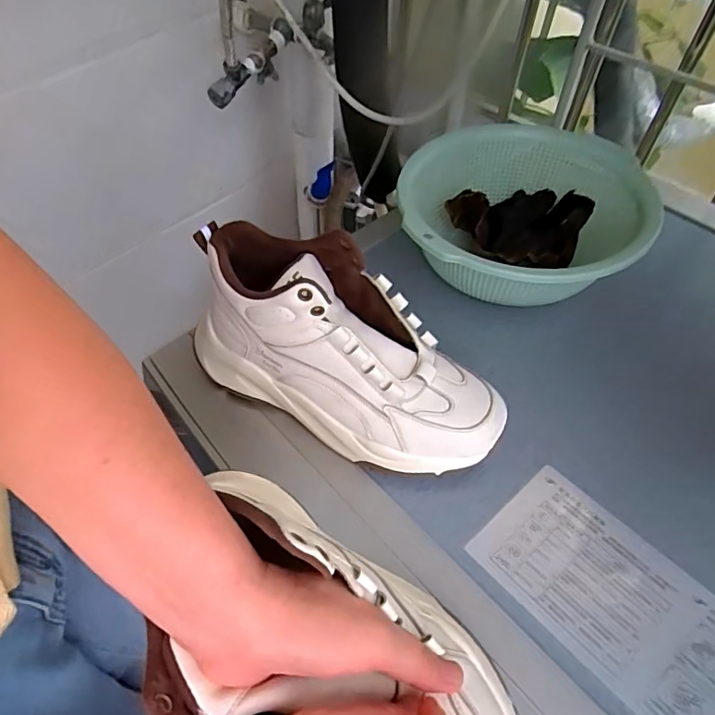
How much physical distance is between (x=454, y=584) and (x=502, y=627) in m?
0.04

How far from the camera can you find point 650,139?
0.84 meters

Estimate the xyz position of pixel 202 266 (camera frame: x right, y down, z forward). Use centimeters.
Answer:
(-29.7, -17.0, 98.5)

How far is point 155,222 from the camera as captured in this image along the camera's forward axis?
0.93 meters

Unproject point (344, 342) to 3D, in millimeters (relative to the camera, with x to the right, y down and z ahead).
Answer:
(-11, -9, 364)

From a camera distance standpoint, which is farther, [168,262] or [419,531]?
[168,262]

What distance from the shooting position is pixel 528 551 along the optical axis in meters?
0.38

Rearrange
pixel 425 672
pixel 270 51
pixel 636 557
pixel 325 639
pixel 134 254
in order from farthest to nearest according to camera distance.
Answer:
pixel 134 254 → pixel 270 51 → pixel 636 557 → pixel 425 672 → pixel 325 639

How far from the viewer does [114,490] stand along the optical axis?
0.23 m

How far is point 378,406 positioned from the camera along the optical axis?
37.9cm

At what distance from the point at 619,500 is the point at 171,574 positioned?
327 millimetres

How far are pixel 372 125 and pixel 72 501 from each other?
540mm

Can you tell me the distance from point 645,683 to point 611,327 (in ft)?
0.94

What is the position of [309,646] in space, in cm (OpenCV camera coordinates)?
(-2.2, 12.8, 22.5)

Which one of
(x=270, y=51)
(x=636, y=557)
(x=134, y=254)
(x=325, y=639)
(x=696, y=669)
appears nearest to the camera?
(x=325, y=639)

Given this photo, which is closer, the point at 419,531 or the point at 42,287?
the point at 42,287

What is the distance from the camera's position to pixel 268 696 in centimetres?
23.7

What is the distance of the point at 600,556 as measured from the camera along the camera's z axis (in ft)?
1.23

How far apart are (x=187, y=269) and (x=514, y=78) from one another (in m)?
0.73

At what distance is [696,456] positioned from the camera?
438 millimetres

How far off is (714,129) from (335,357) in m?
1.25

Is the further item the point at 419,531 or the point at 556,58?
the point at 556,58

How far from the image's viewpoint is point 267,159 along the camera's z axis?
1.06m
